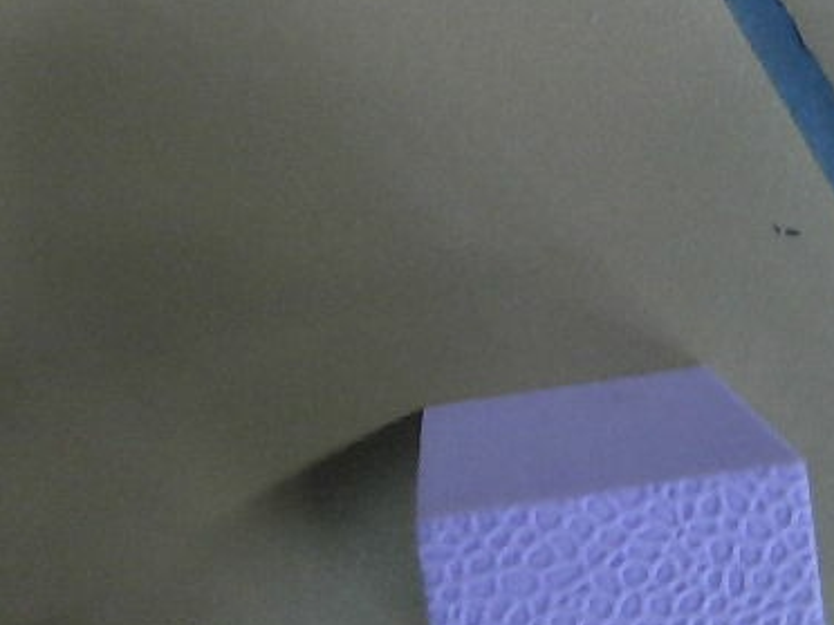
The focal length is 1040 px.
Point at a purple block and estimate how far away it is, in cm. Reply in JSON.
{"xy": [622, 556], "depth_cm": 15.8}
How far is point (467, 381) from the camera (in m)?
0.216
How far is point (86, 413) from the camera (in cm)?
21.8
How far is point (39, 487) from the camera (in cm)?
21.9
